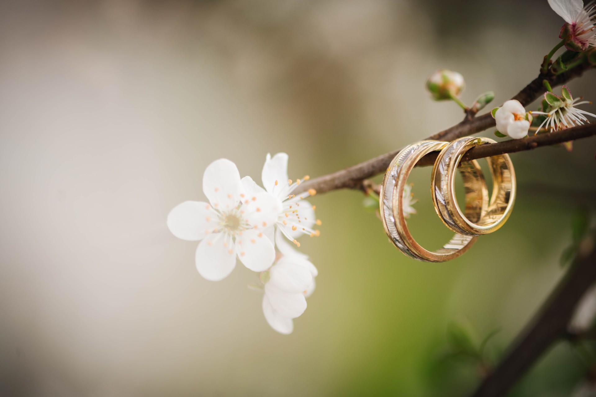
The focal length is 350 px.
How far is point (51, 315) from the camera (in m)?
0.085
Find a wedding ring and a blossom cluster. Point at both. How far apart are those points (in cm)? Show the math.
Wedding ring: at (397, 209), depth ~ 6.2 cm
Blossom cluster: at (253, 233), depth ~ 6.8 cm
Offset in the image plane ~ 2.6 cm
Depth offset = 6.8 - 6.2 = 0.6 cm
Total distance = sqrt(offset in the image plane**2 + depth offset**2) = sqrt(2.6**2 + 0.6**2) = 2.7 cm
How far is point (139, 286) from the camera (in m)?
0.095
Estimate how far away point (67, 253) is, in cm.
8.5
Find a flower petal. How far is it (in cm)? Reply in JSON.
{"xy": [222, 184], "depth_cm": 6.7}
